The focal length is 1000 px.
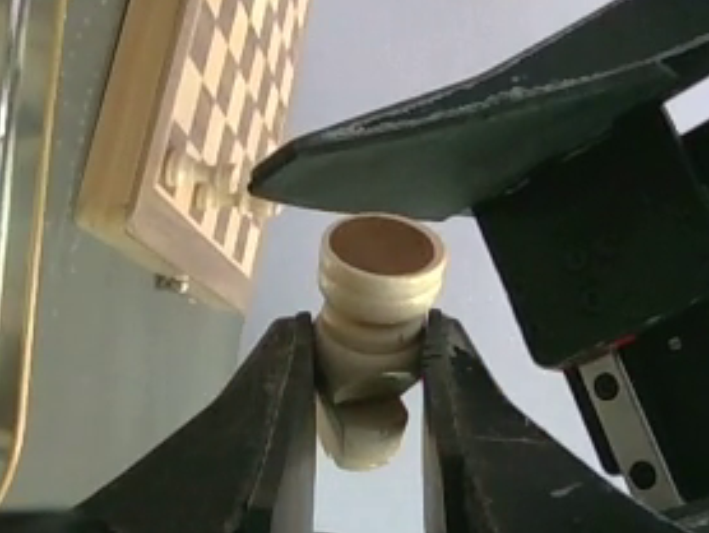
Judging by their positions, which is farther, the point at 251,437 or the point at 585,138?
the point at 585,138

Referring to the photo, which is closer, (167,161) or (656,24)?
(656,24)

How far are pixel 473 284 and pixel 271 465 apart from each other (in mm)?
783

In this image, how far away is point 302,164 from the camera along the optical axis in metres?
0.16

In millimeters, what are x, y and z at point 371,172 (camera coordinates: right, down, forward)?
(3, -17, 176)

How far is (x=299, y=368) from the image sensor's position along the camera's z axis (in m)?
0.12

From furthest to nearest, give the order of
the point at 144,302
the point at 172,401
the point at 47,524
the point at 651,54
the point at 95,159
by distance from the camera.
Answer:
the point at 172,401, the point at 144,302, the point at 95,159, the point at 651,54, the point at 47,524

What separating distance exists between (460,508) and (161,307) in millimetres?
507

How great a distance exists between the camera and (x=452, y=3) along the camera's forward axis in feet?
2.72

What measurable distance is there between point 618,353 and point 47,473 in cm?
30.2

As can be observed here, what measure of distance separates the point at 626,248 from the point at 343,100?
25.87 inches

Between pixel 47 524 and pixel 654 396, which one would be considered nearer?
pixel 47 524

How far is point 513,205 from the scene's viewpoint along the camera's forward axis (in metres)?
0.22

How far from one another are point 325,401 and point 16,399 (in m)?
0.14

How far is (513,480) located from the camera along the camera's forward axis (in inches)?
3.38

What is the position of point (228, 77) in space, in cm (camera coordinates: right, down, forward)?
(-6.7, -10.1, 52.6)

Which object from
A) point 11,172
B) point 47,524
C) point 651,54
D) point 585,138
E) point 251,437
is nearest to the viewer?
point 47,524

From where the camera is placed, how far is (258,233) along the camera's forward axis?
0.69 metres

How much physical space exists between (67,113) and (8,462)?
17.9 centimetres

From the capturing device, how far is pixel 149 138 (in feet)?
1.37

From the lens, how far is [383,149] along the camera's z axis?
0.17 metres

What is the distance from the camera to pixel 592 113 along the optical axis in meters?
0.19

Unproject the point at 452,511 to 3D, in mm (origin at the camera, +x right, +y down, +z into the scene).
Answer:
(8, 20, 82)
